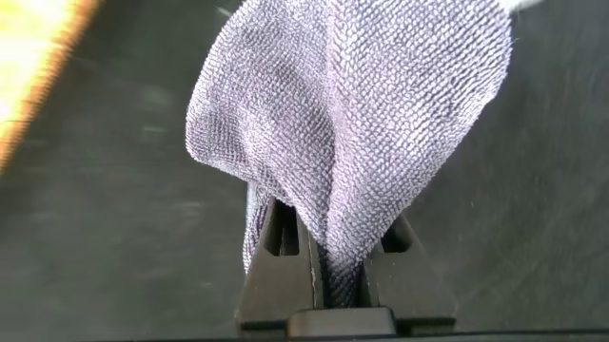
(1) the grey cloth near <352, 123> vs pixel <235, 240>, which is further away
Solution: Pixel <235, 240>
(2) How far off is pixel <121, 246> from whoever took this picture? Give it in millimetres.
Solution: 199 mm
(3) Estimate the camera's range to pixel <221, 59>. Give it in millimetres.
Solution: 97 mm
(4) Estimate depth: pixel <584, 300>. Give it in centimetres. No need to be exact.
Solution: 19 cm
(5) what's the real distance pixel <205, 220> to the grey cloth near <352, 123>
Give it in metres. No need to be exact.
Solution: 0.14 m
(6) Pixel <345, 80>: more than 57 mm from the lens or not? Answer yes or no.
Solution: Yes
